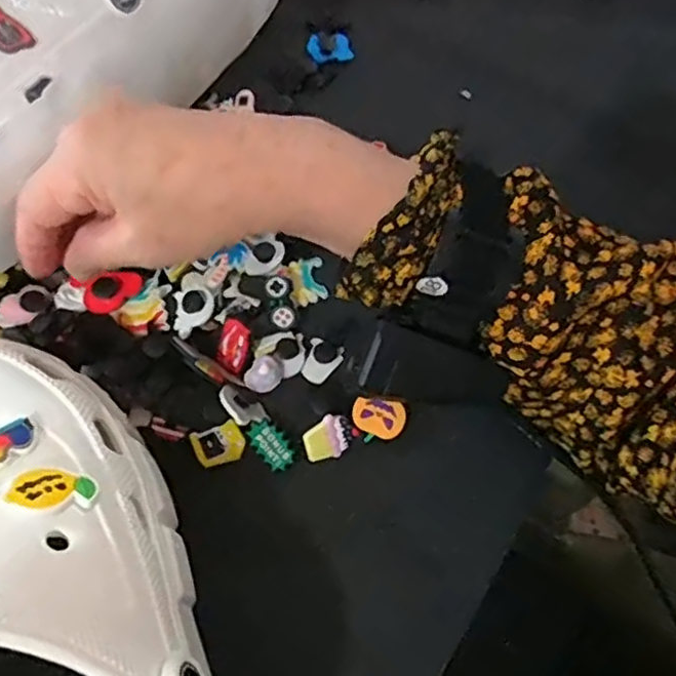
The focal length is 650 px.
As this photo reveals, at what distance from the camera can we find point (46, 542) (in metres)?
0.207

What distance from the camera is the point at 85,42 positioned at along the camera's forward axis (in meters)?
0.307

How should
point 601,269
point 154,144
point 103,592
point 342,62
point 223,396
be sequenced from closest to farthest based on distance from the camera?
point 103,592 < point 154,144 < point 601,269 < point 223,396 < point 342,62

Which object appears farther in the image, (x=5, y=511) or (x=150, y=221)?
(x=150, y=221)

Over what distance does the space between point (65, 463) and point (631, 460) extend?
237 millimetres

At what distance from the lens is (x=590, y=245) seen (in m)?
0.275

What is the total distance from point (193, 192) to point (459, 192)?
0.341ft

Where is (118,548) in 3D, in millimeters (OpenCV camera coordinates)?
(-73, 70, 218)

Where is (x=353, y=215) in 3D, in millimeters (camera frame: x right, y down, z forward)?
(6, -48, 259)

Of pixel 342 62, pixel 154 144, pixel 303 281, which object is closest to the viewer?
pixel 154 144

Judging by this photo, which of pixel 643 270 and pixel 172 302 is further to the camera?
pixel 172 302

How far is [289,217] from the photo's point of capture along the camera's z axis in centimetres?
25.5

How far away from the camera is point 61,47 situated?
303mm

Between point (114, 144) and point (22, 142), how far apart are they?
3.54 inches

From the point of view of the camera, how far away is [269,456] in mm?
304

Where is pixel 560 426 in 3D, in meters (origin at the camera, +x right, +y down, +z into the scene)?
(0.105, 0.042, 0.309)

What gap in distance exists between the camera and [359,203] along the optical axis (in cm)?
25.7

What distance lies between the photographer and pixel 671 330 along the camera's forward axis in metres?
0.270

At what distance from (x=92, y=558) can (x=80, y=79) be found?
0.221m

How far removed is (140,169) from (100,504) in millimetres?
120

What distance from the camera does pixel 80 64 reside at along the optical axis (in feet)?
1.008

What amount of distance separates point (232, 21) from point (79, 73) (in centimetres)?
10.3
